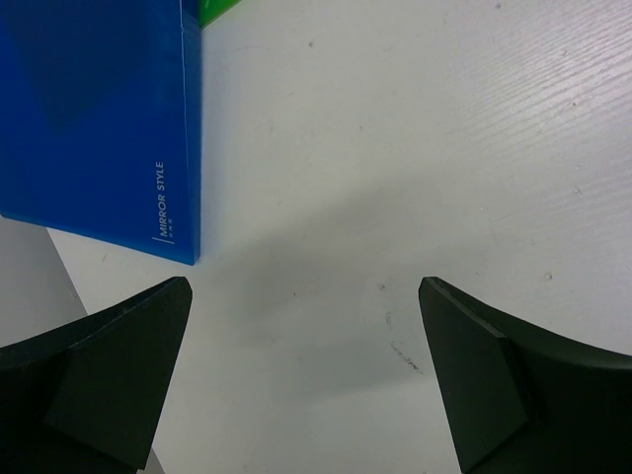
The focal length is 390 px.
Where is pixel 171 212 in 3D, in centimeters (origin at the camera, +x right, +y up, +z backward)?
(-10.2, 2.0, -26.5)

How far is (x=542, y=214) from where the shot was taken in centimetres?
20.1

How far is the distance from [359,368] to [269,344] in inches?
2.68

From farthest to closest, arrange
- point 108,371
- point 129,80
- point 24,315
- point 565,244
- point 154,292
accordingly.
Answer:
point 24,315 > point 129,80 > point 565,244 > point 154,292 > point 108,371

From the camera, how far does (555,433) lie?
0.216 feet

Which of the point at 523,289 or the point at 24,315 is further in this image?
the point at 24,315

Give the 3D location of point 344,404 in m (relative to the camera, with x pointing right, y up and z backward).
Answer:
(0.018, -0.113, -0.269)

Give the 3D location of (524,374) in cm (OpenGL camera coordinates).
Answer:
(4.0, -2.6, -7.5)

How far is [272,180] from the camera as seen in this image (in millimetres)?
252

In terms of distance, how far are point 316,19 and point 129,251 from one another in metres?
0.221

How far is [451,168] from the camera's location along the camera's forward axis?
213mm

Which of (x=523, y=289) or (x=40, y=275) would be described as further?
(x=40, y=275)

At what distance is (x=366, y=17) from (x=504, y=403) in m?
0.205

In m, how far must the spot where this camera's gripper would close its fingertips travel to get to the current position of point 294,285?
0.114

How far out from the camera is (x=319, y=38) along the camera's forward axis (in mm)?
223

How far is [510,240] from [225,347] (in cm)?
21.2

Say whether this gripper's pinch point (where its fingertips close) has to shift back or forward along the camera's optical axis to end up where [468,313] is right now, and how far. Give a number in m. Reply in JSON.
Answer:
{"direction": "back", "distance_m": 0.047}

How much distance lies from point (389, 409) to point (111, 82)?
295 mm

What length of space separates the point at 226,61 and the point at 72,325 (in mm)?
203

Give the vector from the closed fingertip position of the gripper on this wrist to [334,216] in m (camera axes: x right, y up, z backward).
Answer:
(0.016, 0.032, -0.093)

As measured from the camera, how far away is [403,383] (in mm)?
250

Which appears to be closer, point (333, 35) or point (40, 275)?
point (333, 35)

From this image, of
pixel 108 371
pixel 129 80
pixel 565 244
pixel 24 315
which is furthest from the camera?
pixel 24 315

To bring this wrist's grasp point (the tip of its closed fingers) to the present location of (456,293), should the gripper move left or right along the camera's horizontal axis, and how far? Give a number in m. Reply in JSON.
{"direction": "right", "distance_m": 0.049}

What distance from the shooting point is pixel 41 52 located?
0.951ft

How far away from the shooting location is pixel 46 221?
33.4cm

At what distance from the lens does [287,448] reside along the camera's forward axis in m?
0.295
